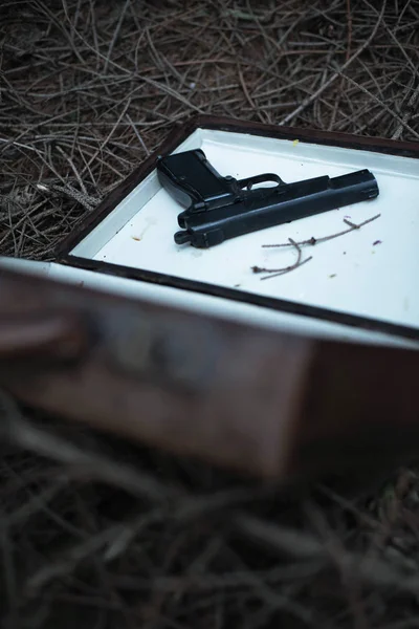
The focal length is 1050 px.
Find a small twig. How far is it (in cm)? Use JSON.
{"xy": [326, 237], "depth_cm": 101.8}
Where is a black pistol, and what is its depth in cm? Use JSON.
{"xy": [245, 201], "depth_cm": 102.7}
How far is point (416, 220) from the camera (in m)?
1.024
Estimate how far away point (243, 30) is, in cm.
132.4
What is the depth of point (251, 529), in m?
0.717
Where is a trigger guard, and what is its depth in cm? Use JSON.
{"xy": [260, 180], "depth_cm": 106.0}
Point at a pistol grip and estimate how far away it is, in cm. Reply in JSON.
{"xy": [195, 181], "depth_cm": 105.5}
